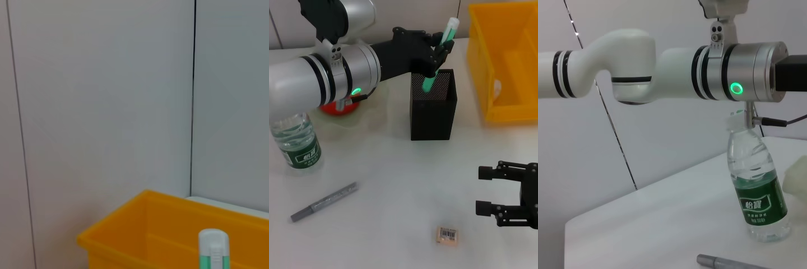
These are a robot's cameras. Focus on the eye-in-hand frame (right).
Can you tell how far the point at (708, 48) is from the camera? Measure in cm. 36.9cm.
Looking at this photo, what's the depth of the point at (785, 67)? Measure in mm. 327mm.
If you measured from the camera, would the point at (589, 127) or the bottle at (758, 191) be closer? The bottle at (758, 191).
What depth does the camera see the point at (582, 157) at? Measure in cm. 86.7cm.
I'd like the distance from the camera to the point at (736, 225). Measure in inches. 20.7in.
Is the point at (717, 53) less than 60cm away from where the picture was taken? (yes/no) Yes.
